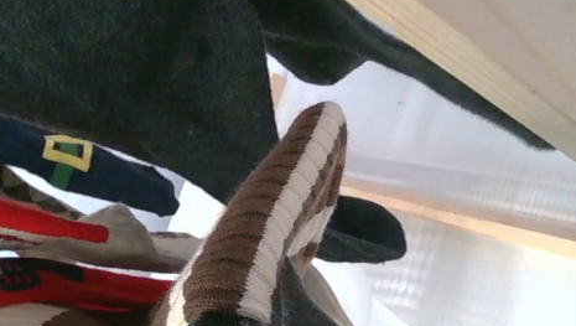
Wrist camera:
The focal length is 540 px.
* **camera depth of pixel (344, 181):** 575 mm
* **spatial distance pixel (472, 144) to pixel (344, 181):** 154 mm
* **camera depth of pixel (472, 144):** 461 mm
